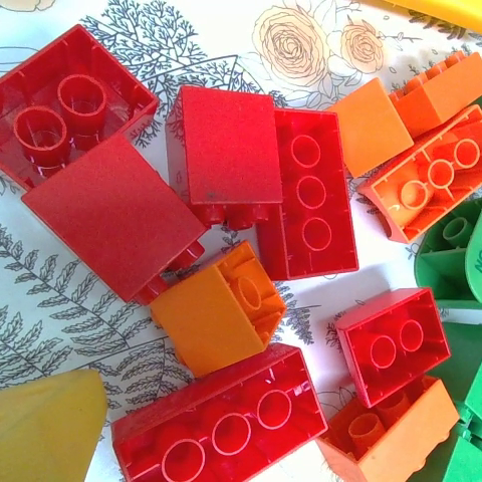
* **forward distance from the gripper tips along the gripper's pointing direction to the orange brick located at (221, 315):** 0.030 meters.
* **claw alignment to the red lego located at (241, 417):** 0.018 meters left, 0.034 meters down.
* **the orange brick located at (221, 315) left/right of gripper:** Left.
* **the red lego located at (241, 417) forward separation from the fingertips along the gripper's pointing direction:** 0.019 meters.
